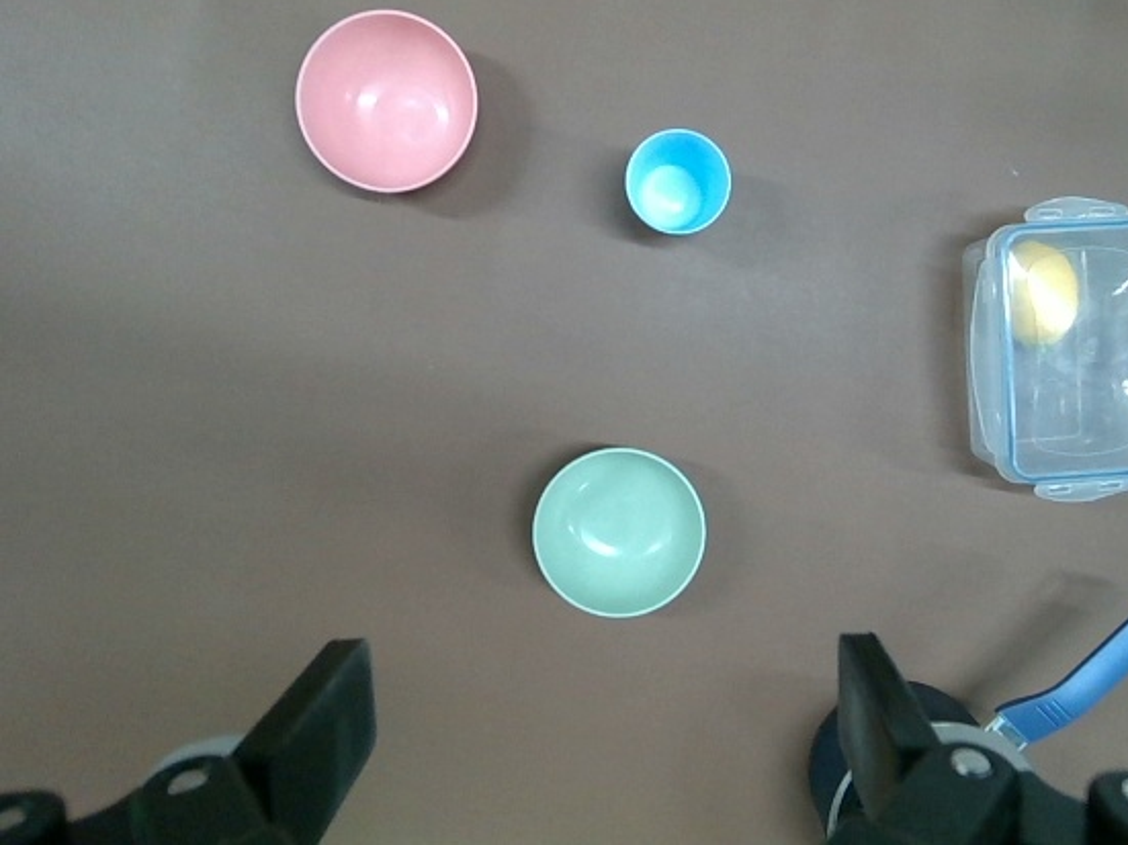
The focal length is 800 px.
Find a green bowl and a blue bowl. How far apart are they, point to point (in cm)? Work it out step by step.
Green bowl: at (621, 518), depth: about 66.8 cm
Blue bowl: at (680, 179), depth: about 64.3 cm
Gap across the image: about 28.5 cm
Depth gap = 66.8 - 64.3 = 2.5 cm
Straight-line distance = sqrt(gap across the image^2 + depth gap^2) = sqrt(28.5^2 + 2.5^2) = 28.6 cm
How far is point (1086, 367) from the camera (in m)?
0.645
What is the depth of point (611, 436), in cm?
66.9
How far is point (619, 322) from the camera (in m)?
0.664
